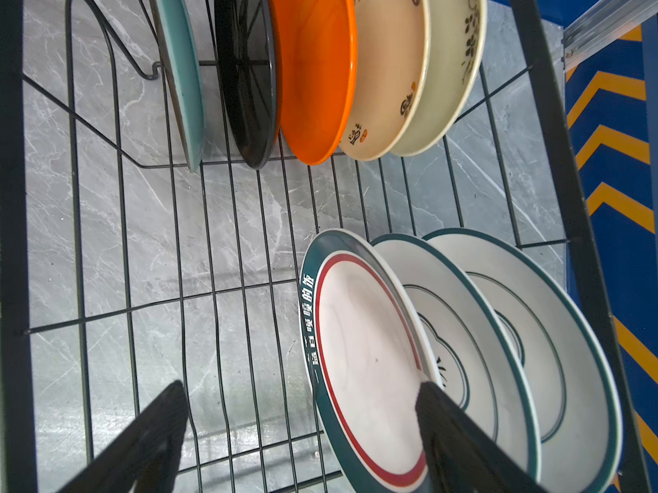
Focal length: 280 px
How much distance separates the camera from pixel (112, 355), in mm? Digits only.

238

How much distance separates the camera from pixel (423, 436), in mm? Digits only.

98

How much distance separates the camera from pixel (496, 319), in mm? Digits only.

145

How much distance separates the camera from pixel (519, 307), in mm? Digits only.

195

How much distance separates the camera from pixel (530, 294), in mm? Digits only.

184

